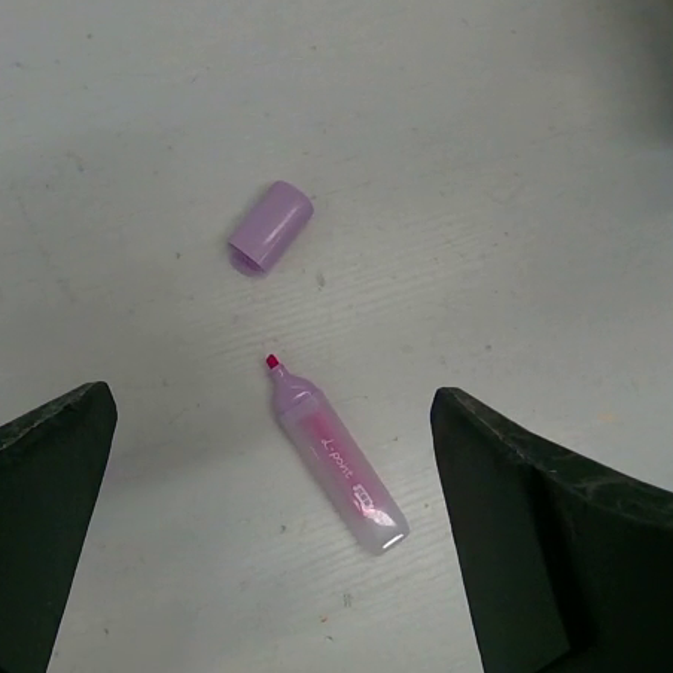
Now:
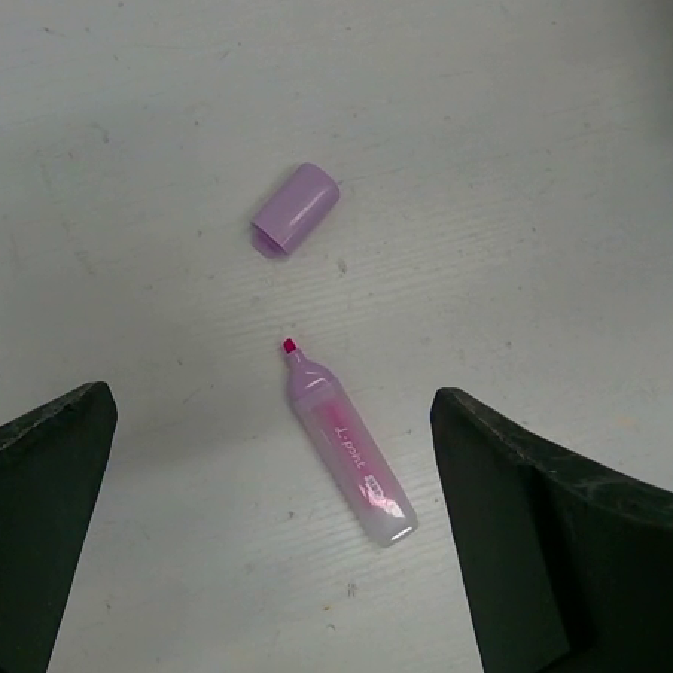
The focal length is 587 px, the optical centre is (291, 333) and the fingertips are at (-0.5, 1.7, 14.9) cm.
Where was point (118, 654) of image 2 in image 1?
out of view
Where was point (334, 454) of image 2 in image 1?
[322, 466]
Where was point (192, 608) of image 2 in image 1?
[190, 627]
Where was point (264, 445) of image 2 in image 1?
[252, 461]
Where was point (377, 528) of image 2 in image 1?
[368, 537]
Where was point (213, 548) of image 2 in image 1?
[207, 567]
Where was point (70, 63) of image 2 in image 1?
[42, 95]
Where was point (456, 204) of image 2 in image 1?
[429, 213]
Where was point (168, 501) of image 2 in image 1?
[161, 521]
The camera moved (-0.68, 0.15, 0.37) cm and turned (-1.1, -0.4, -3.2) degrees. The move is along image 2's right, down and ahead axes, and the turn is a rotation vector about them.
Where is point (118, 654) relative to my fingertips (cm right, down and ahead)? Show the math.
In image 1: out of view, so can't triangulate
Depth by eye ≈ 26.1 cm
Right of the camera ≈ -7.8 cm
Down from the camera ≈ 14.5 cm
From the fingertips = (right, down, depth) − fingertips = (-7.8, 14.5, 26.1) − (-0.5, 1.7, 14.9) = (-7.3, 12.8, 11.2) cm
Is that point where the fingertips would close? no
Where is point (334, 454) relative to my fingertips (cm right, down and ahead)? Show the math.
In image 1: (322, 466)
Lens distortion: small
With the camera's turn undone = (322, 466) rotated by (1.1, 0.4, 3.2) degrees = (319, 456)
Shift in x = 319 − 334 = -15 px
Pixels from centre = 319 − 291 = 28 px
Depth = (focal length × move right − pixels from centre × move ahead) ÷ shift = (587 × (-0.68) − 28 × 0.37) ÷ (-15) = (-399.16 − 10.36) ÷ (-15) = -409.52 ÷ (-15) = 27.3 cm
Right of the camera = (x − centre x) × depth ÷ focal length = (334 − 291) × 27.3 ÷ 587 = 2.0 cm
Down from the camera = (y − centre y) × depth ÷ focal length = (454 − 333) × 27.3 ÷ 587 = 5.6 cm
From the fingertips = (right, down, depth) − fingertips = (2.0, 5.6, 27.3) − (-0.5, 1.7, 14.9) = (2.5, 3.9, 12.4) cm
Is that point where the fingertips would close? no
